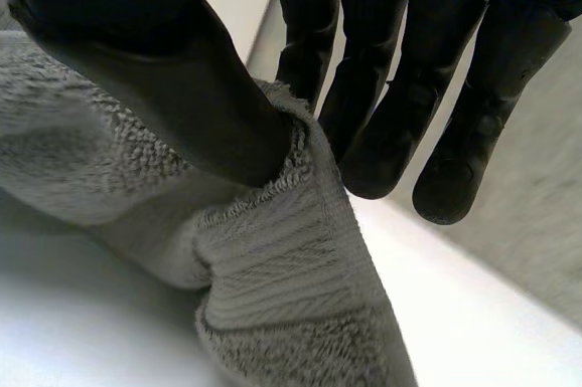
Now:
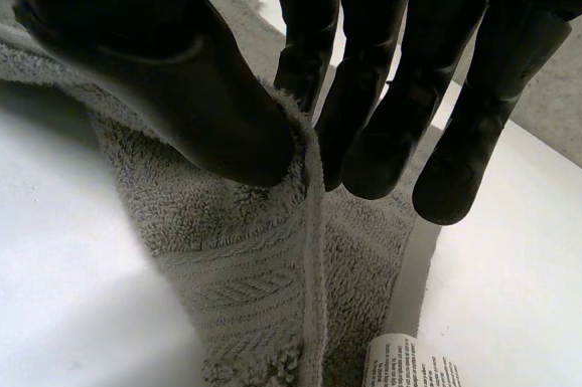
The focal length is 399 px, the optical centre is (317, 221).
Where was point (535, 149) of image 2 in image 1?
[522, 307]
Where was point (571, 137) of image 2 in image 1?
[556, 293]
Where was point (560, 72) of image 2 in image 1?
[536, 229]
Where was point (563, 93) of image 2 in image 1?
[542, 249]
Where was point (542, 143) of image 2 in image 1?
[527, 299]
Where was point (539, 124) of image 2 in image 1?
[521, 277]
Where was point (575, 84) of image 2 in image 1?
[552, 241]
